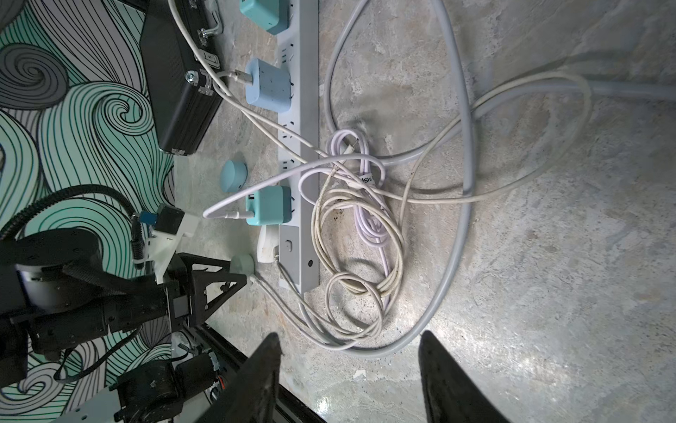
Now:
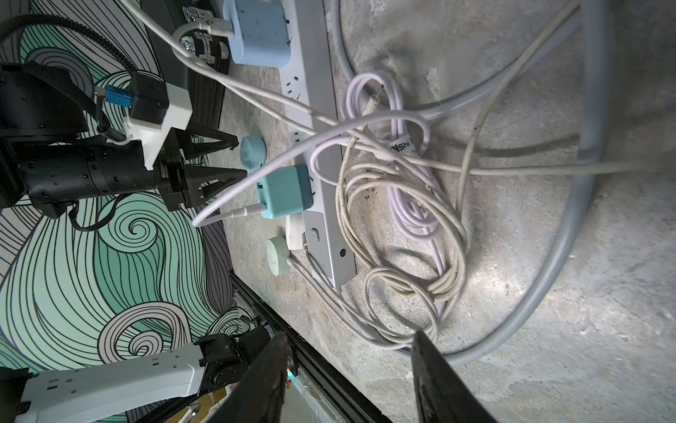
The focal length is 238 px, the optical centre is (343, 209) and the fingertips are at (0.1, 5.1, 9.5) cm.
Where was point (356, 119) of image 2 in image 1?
[339, 155]
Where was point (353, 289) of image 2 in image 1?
[314, 299]
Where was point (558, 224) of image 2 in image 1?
[455, 236]
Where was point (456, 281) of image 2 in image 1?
[397, 278]
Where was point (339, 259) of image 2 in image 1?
[307, 269]
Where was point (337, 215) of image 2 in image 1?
[311, 228]
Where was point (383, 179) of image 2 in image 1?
[352, 200]
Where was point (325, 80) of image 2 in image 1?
[314, 128]
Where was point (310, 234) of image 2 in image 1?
[283, 246]
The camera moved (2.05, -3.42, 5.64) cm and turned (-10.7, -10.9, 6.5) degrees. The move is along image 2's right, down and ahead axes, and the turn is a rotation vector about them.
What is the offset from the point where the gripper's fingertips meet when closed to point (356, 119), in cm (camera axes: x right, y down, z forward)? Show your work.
Same point in image 1: (339, 155)
Lens distortion: small
With the camera's turn undone = (339, 155) rotated by (10.7, 10.9, -6.5) degrees = (377, 103)
Parallax in x = 377 - 356 = 21 px
Pixels from centre = 377 - 343 = 34 px
Depth = (focal length * move right - pixels from centre * move ahead) / parallax = (238 * 2.05 - 34 * 5.64) / 21 = (487.9 - 191.76) / 21 = 296.14 / 21 = 14.1 cm
Right of the camera ~ 0.8 cm
Down from the camera ~ -5.0 cm
Offset = (right, down, depth) - fingertips = (0.8, -5.0, 14.1) - (0.1, 5.1, 9.5) = (0.7, -10.1, 4.6) cm
Between the fingers? no
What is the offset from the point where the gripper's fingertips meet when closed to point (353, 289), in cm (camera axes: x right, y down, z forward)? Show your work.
Same point in image 1: (314, 299)
Lens distortion: small
With the camera's turn undone = (314, 299) rotated by (10.7, 10.9, -6.5) degrees = (367, 251)
Parallax in y = 251 - 289 = -38 px
Pixels from centre = 251 - 209 = 42 px
Depth = (focal length * move down - pixels from centre * move ahead) / parallax = (238 * (-3.42) - 42 * 5.64) / (-38) = (-813.96 - 236.88) / (-38) = -1050.84 / (-38) = 27.7 cm
Right of the camera ~ 1.1 cm
Down from the camera ~ 8.7 cm
Offset = (right, down, depth) - fingertips = (1.1, 8.7, 27.7) - (0.1, 5.1, 9.5) = (1.0, 3.6, 18.2) cm
Between the fingers? no
